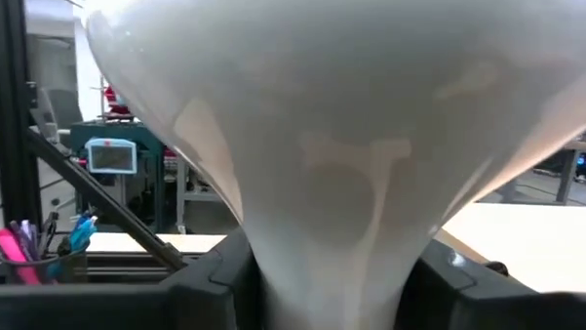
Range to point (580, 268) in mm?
600 millimeters

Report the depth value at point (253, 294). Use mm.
71 millimeters

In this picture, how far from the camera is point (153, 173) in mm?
1983 millimeters

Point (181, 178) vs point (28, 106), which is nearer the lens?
point (28, 106)

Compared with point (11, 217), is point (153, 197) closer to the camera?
no

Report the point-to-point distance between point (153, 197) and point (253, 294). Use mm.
2193 millimeters

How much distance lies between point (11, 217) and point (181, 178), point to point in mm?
1751 millimeters

